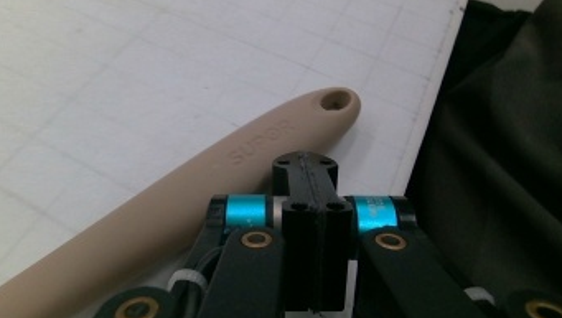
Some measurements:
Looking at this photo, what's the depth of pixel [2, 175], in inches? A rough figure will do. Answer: 4 inches
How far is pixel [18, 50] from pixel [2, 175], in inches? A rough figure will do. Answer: 2 inches
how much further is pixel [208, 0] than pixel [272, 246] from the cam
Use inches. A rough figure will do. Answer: 4 inches
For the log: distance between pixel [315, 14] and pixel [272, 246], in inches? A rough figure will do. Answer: 5 inches
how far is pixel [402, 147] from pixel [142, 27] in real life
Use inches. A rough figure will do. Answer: 5 inches
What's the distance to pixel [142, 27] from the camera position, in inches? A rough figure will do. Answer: 6 inches
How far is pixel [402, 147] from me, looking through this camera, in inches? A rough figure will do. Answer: 5 inches
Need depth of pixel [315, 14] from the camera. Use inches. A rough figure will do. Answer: 7 inches
